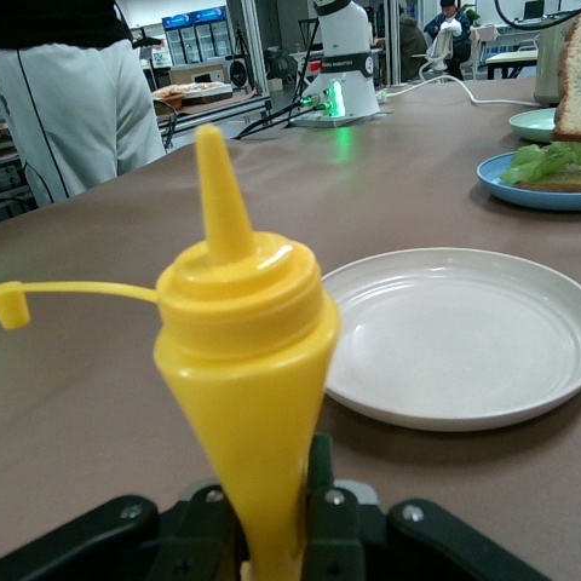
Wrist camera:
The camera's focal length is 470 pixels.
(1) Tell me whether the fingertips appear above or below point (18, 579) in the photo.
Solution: above
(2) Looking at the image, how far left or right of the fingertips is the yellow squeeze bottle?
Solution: left by 0.4 centimeters
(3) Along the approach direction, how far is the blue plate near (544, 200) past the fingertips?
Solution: about 33.4 centimeters
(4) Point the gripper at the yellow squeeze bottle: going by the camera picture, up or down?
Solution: up
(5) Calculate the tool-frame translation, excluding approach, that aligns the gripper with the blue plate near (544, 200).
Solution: right by 24.7 centimeters / up by 11.7 centimeters
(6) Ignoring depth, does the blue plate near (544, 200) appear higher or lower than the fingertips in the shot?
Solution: higher
